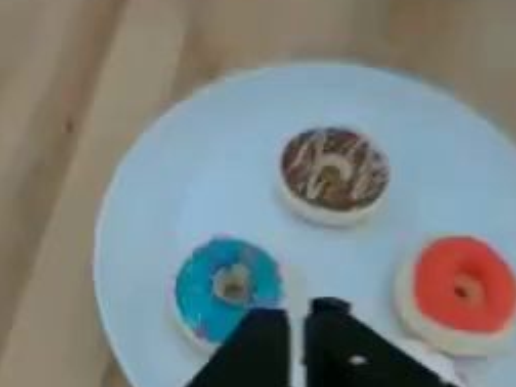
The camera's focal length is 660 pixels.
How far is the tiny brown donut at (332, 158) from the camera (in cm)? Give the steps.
Real size ~ 4.4 cm
Edges: (281, 177), (388, 177)
Size in pixels = 388 - 281 = 107 px
Depth = focal length * real size / size in pixels = 660 * 4.4 / 107 = 27.1 cm
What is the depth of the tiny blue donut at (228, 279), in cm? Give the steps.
Real size ~ 4.1 cm
Edges: (179, 315), (270, 256)
Size in pixels = sqrt((270 - 179)**2 + (315 - 256)**2) = 108 px
Depth = focal length * real size / size in pixels = 660 * 4.1 / 108 = 25.1 cm
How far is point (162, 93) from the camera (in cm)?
31.4
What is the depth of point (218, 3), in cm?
34.4
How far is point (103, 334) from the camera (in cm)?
25.6
